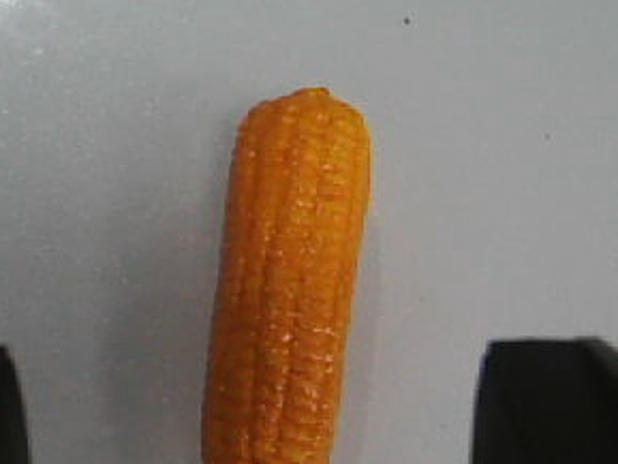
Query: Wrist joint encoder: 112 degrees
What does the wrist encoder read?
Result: 112 degrees
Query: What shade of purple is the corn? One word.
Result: Orange
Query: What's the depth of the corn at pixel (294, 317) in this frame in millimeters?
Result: Depth: 300 millimetres.
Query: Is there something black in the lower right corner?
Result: Yes, there is.
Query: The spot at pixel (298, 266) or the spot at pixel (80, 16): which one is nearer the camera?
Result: Going with the spot at pixel (298, 266).
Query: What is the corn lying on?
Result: The corn is lying on a plain grey surface.
